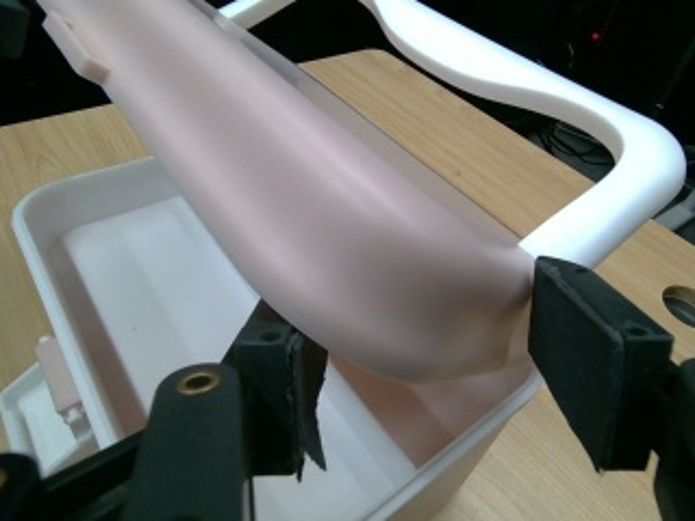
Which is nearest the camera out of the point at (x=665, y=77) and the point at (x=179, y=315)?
the point at (x=179, y=315)

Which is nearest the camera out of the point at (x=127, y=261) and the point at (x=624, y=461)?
the point at (x=624, y=461)

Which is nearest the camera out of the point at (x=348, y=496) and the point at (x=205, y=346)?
the point at (x=348, y=496)

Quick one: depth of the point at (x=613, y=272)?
~0.411 m

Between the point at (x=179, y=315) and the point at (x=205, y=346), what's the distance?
~0.022 m

